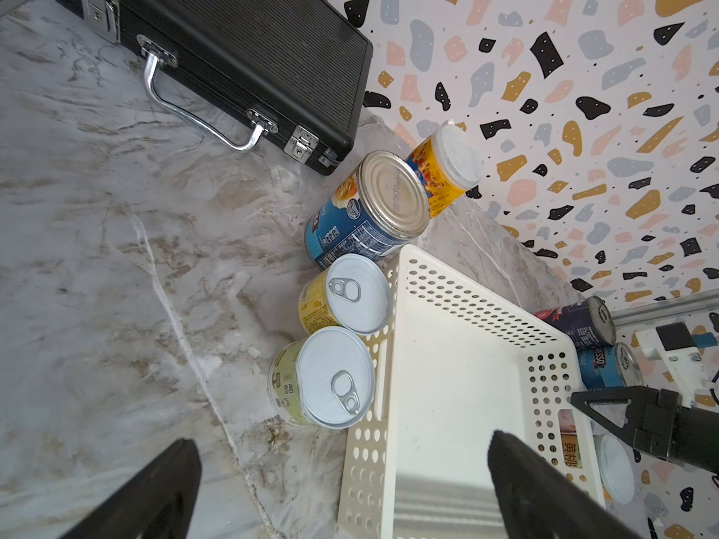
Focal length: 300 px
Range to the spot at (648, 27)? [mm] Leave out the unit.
395
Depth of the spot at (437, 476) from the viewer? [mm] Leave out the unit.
335
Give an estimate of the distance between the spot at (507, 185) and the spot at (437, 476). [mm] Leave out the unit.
490
